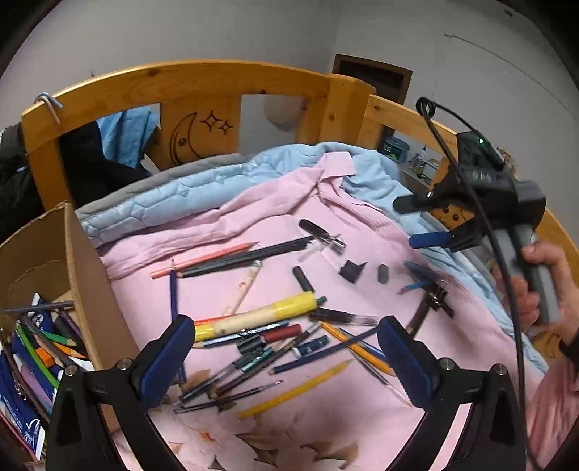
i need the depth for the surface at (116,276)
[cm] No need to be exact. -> 21
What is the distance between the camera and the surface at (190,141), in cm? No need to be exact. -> 26
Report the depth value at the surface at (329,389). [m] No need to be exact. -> 0.19
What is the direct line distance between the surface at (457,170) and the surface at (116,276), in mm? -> 363
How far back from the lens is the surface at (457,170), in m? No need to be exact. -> 0.13
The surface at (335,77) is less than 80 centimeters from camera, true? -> Yes
